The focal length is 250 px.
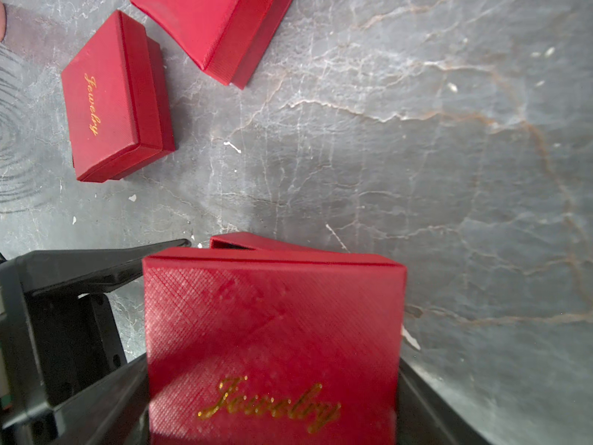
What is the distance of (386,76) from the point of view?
120 mm

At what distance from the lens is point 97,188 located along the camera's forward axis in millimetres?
228

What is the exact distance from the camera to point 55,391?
0.334 ft

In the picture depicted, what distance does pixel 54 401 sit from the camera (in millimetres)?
100

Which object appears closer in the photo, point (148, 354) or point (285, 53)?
point (148, 354)

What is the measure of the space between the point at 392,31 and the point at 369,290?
109 millimetres

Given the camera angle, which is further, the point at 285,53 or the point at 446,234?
the point at 285,53

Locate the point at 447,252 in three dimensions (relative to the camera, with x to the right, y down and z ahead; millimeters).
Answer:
(63, 12, 115)

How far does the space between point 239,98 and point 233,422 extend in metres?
0.15

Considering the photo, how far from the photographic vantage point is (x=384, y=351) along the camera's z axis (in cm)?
7.9

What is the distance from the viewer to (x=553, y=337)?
10.3 centimetres

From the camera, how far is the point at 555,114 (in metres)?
0.10

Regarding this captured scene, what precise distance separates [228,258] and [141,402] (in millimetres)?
46

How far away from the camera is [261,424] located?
3.02 inches

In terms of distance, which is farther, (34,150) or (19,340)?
(34,150)

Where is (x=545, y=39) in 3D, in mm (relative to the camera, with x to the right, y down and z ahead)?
(87, -60, 99)

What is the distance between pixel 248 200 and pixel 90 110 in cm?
13.5

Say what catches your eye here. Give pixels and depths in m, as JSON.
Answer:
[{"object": "red lid", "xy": [273, 328], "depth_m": 0.077}]
